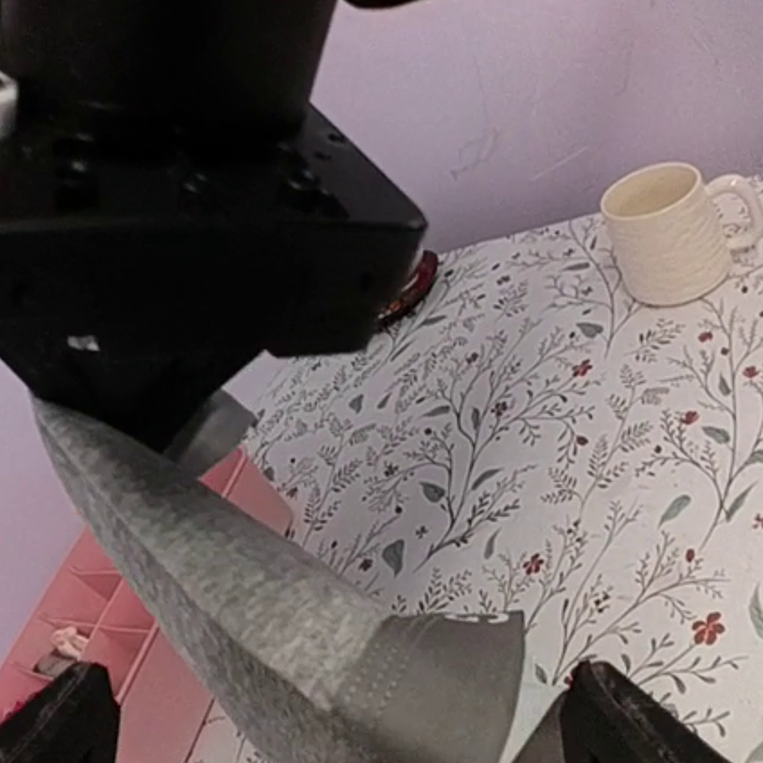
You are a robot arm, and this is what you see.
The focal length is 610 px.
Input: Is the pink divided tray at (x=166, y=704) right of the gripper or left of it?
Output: left
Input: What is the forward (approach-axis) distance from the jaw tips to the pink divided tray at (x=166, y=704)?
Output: about 19.2 cm
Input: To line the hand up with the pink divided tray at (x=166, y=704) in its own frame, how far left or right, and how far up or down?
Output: left 12.4 cm and down 28.2 cm
